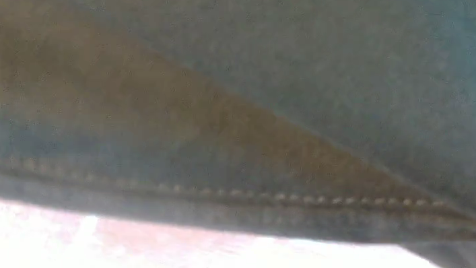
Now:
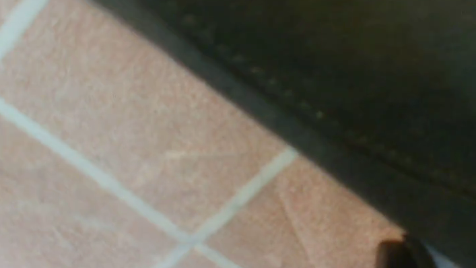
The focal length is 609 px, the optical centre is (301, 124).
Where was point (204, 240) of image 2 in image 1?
out of view
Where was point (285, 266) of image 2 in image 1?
out of view
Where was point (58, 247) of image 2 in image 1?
out of view
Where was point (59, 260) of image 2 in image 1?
out of view
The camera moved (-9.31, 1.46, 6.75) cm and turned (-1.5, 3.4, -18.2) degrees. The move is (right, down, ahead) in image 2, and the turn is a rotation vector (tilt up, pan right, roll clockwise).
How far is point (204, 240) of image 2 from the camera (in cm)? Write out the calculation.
In image 1: out of view, so can't triangulate
Estimated depth ~ 11.4 cm
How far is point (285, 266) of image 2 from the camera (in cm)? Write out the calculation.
In image 1: out of view, so can't triangulate
Estimated depth ~ 11.7 cm
